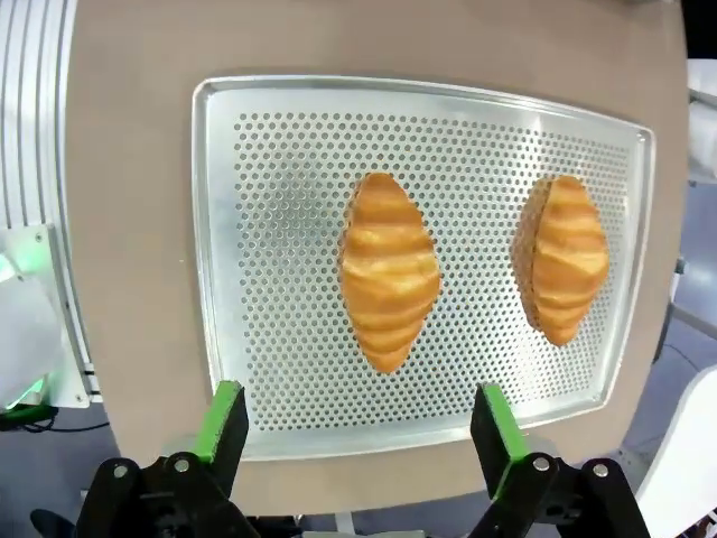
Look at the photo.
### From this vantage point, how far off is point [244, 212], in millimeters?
That's 278 mm.

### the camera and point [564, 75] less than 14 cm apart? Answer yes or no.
no

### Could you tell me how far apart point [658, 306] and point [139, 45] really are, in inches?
About 22.3 in.

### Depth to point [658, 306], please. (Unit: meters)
The depth is 0.379 m.

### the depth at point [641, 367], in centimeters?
Around 40.1 cm.

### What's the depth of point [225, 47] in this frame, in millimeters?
245 mm from the camera.

